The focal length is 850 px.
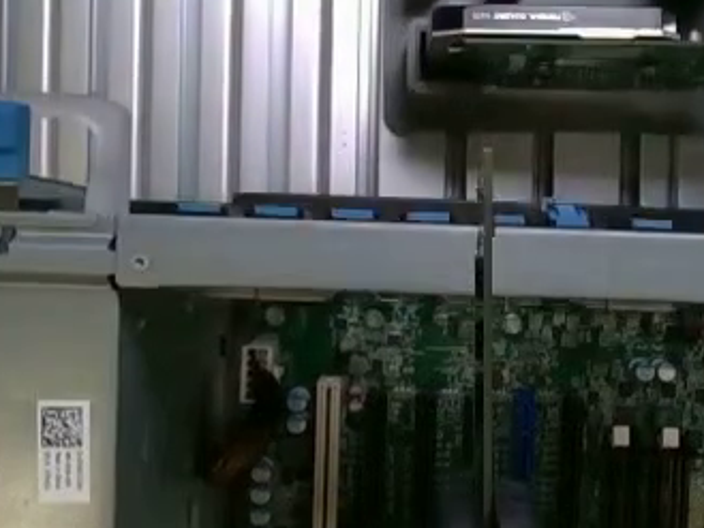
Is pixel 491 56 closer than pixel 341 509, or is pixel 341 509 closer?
pixel 491 56

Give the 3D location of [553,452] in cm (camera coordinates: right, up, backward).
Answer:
(8.6, -8.0, -35.5)

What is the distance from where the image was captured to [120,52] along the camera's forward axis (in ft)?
1.24

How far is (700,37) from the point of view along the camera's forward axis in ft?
0.96

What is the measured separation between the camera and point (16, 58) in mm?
378

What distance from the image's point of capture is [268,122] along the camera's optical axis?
37.5 cm

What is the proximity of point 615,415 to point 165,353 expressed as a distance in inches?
7.70

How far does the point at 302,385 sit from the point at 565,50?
0.17 meters

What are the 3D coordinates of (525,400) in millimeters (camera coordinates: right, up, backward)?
(73, -57, -349)

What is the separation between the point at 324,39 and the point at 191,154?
0.08m

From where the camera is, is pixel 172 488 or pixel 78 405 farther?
pixel 172 488

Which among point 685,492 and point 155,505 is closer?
point 155,505

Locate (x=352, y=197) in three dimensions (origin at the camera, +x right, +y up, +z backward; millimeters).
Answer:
(0, 27, -350)

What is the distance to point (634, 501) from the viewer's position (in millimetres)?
352

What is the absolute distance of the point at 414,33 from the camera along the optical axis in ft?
1.09

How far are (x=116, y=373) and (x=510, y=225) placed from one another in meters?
0.11

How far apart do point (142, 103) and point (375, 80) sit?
0.10 m

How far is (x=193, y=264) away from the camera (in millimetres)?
207

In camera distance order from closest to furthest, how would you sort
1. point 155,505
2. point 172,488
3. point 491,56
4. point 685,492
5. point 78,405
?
point 78,405, point 155,505, point 172,488, point 491,56, point 685,492

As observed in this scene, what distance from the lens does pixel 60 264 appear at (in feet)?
0.69

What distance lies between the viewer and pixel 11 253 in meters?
0.21

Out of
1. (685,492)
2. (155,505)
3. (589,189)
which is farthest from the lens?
(589,189)

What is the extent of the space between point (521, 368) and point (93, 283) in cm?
20.2
